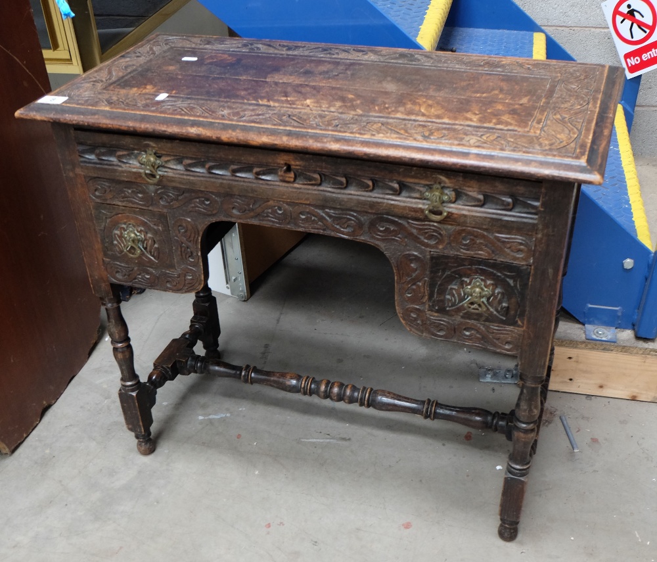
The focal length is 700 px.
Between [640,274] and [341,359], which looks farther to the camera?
[341,359]

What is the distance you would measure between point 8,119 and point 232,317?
1.15 meters

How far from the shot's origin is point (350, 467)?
7.34 ft

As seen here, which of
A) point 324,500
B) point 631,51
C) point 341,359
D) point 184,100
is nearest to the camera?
point 184,100

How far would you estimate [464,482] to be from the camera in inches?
85.7

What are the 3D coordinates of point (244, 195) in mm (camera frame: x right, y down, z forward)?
(-205, -209, 1712)

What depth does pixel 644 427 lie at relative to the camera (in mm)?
2334

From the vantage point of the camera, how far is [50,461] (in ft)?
7.53

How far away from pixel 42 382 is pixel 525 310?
1.70 m

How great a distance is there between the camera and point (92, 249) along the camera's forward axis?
1.97 metres

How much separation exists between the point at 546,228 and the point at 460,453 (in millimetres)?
1031

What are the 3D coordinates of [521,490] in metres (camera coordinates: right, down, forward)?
(0.52, 0.57, 1.89)

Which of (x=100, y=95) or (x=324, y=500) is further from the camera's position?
(x=324, y=500)

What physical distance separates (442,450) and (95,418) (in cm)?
120

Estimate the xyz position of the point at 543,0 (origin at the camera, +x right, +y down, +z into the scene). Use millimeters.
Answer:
(996, -1296, 3240)

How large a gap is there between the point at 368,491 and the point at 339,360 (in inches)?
24.5

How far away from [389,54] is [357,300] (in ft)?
4.02

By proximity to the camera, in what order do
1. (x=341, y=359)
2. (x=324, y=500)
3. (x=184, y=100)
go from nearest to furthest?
(x=184, y=100), (x=324, y=500), (x=341, y=359)

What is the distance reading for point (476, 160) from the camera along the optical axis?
142 centimetres

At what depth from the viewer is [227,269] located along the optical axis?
296 centimetres

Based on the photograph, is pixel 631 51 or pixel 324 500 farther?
pixel 631 51

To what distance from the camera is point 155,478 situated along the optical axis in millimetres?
2229

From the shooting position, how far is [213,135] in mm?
1585
